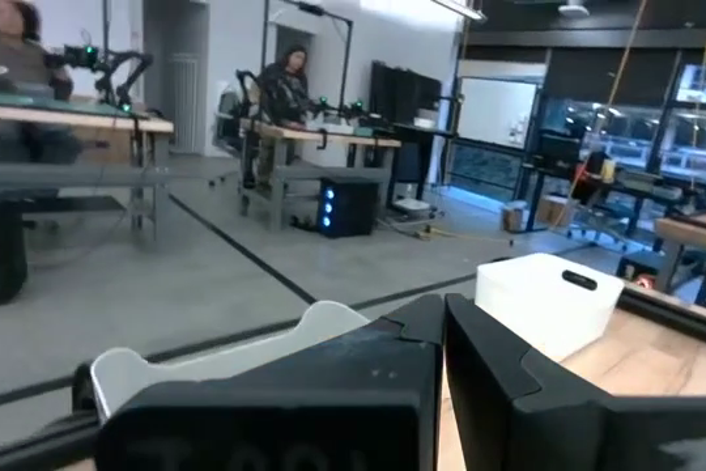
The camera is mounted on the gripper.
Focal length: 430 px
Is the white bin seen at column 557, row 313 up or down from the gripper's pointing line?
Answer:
You'd move down.
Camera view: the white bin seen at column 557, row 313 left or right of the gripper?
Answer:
right
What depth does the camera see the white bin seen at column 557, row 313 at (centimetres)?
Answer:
48.3 cm from the camera.
